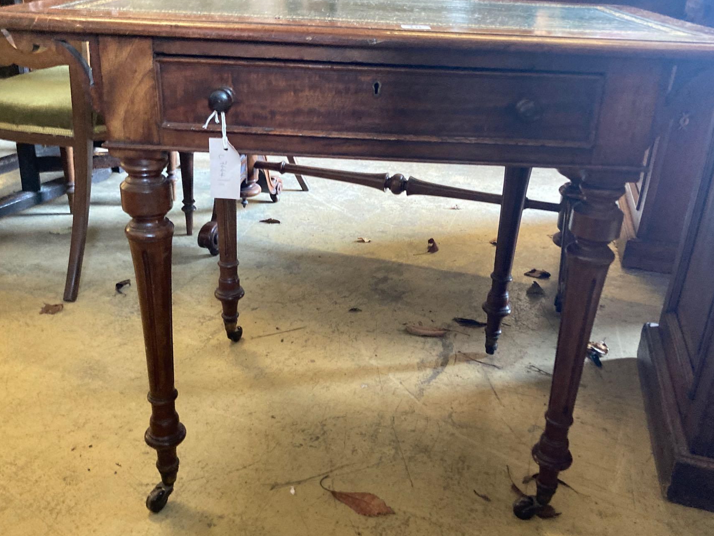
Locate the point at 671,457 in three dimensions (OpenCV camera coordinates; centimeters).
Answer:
(67, 41, 136)

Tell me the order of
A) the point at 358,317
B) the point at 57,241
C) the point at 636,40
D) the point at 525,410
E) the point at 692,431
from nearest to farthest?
1. the point at 636,40
2. the point at 692,431
3. the point at 525,410
4. the point at 358,317
5. the point at 57,241

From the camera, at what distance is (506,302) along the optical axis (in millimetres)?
1768

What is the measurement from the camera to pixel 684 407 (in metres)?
1.41

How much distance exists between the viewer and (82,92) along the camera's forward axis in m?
1.83

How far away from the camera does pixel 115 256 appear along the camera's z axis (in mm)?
2310

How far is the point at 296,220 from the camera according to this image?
2.71 meters

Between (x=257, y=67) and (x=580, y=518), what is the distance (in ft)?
3.51

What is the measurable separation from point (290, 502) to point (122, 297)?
1.03 meters

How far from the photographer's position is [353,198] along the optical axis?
300 centimetres

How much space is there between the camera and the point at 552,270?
7.80 feet

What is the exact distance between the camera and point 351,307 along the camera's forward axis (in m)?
2.04

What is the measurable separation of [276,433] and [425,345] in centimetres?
57

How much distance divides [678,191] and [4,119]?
2.28 metres

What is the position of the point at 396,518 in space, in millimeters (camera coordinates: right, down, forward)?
(78, 500, 1267)

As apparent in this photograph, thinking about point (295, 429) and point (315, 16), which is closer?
point (315, 16)

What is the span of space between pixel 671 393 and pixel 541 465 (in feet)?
1.54

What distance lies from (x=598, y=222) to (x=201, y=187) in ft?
7.75

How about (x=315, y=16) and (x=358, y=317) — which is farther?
(x=358, y=317)

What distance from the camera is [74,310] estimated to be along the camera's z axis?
1943mm

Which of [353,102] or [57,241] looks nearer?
[353,102]

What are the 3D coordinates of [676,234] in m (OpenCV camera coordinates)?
(1.19, -0.13, 2.36)

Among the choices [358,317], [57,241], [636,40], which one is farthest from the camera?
[57,241]
